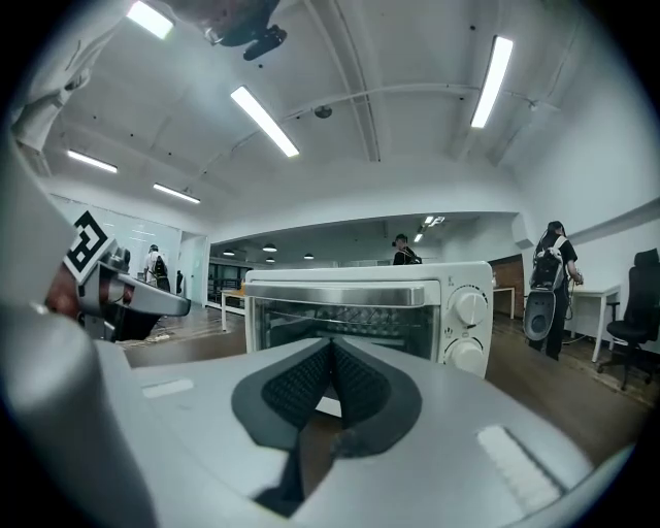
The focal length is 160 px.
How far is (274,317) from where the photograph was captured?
1.091 ft

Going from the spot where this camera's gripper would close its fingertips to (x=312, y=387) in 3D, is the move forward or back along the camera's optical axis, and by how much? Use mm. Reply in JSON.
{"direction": "back", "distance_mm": 24}

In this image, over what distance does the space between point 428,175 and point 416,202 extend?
1.846 feet

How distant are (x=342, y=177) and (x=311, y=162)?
742 millimetres

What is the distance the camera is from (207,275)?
4339 millimetres

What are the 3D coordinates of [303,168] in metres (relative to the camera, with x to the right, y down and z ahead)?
(-0.612, -2.029, 3.059)

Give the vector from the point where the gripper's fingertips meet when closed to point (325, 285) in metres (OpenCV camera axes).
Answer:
(-0.003, -0.017, 0.130)

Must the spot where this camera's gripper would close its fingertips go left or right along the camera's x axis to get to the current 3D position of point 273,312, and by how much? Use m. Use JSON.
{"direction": "left", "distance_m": 0.124}

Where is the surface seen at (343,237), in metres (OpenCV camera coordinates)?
(0.350, -0.701, 4.459)

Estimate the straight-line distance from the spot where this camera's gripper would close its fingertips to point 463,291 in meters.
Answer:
0.176

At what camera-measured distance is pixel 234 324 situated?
9.721 ft

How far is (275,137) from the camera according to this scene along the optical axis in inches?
63.05

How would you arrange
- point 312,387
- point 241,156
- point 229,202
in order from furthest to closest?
point 229,202, point 241,156, point 312,387

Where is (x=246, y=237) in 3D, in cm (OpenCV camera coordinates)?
(-221.0, -63.0, 373.6)

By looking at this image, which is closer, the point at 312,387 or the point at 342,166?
the point at 312,387

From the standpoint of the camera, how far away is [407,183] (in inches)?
92.83

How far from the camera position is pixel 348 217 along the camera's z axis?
2.748 metres

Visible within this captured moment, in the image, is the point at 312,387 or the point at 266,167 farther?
the point at 266,167

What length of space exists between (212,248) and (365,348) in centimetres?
619.7

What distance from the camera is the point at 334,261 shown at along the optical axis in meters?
4.522

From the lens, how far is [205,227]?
4.131m

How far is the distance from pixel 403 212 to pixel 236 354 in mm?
2715

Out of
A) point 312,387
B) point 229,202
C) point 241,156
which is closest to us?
point 312,387

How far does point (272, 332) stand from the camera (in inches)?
12.70

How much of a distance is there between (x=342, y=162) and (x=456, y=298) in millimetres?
3310

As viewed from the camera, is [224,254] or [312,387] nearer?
[312,387]

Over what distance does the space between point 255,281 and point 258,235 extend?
371.8cm
